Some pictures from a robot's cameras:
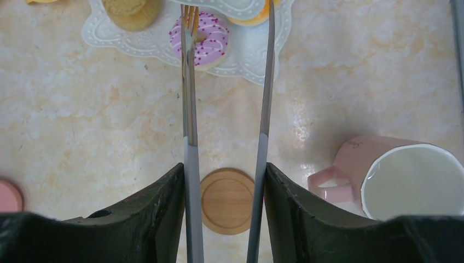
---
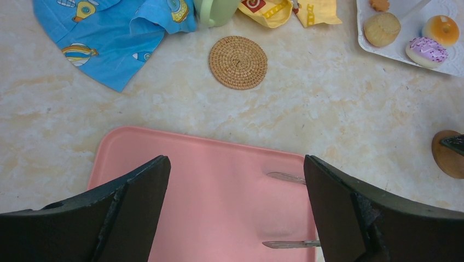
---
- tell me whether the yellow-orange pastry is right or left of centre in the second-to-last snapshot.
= left
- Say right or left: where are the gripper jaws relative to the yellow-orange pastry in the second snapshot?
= left
